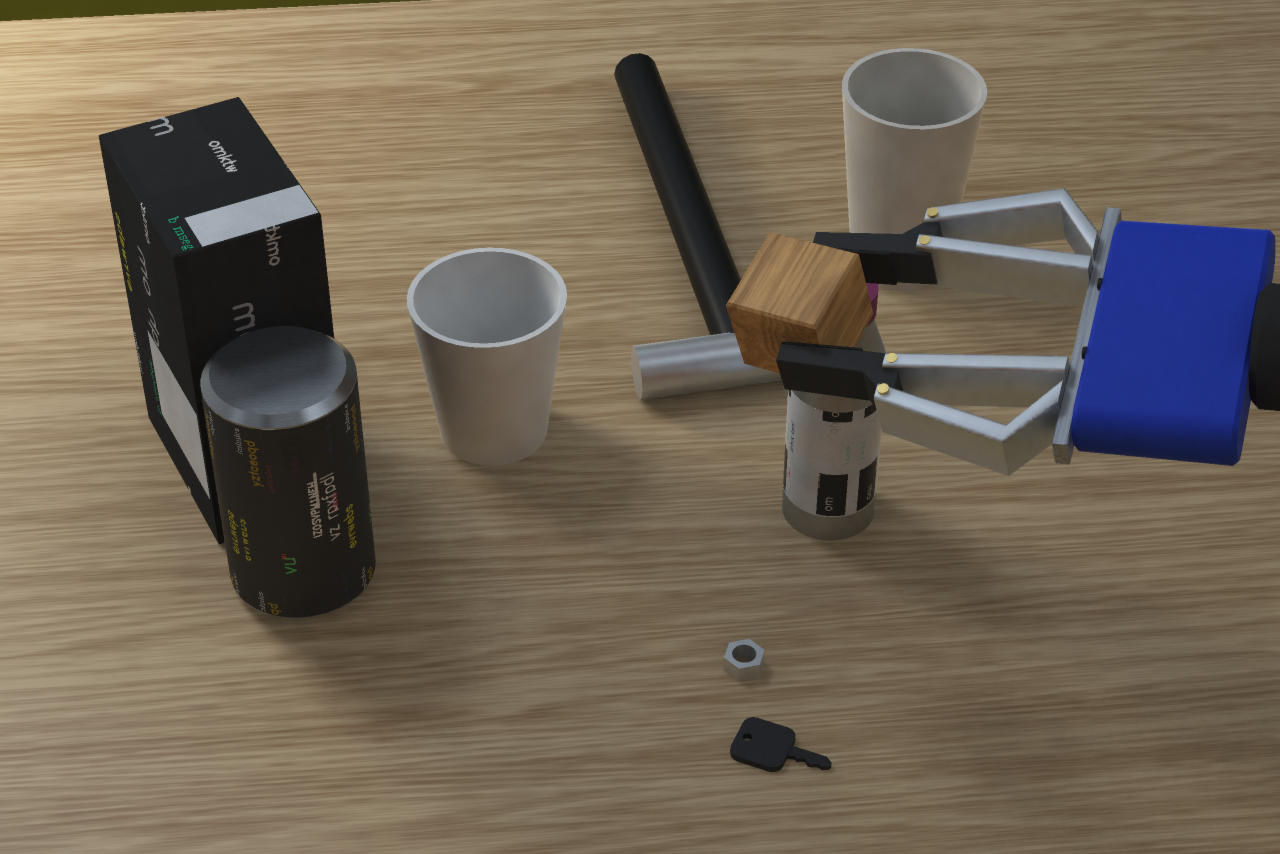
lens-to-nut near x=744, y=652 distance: 1072 mm.
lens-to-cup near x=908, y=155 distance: 1201 mm.
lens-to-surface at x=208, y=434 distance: 1043 mm.
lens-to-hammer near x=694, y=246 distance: 1259 mm.
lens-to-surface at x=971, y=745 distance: 1037 mm.
